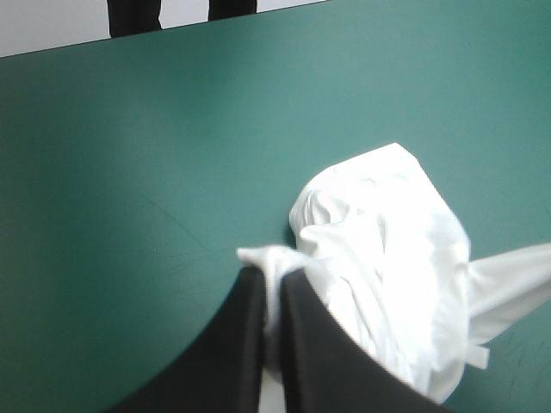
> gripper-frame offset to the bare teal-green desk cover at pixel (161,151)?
The fingertips will meet the bare teal-green desk cover at pixel (161,151) after a gripper-frame move of 12.3cm left, 6.2cm down and 36.3cm forward.
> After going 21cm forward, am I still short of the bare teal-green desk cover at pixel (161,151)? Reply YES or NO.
YES.
